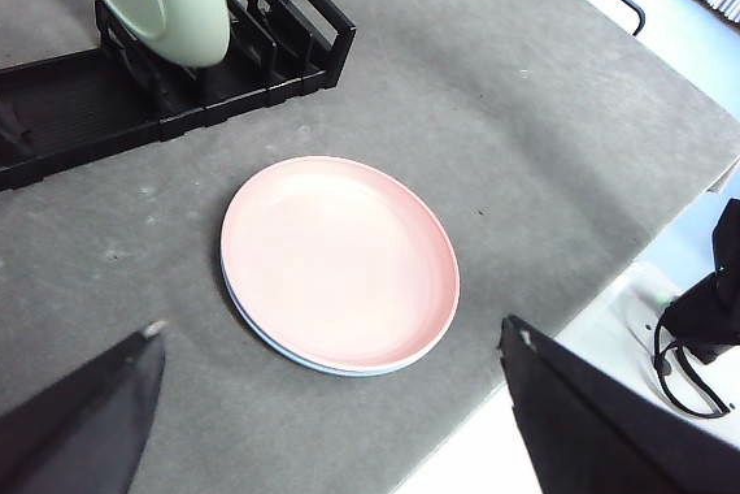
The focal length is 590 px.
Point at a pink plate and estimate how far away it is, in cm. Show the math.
Location: (340, 263)
Edges: (228, 208), (451, 320)
Size in pixels = sqrt((451 - 228)^2 + (320 - 208)^2) = 250 px
Real size: about 20.3 cm
Depth = focal length * real size / size in pixels = 590 * 20.3 / 250 = 47.9 cm
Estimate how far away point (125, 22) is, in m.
0.467
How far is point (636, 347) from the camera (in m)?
0.550
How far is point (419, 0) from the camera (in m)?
0.823
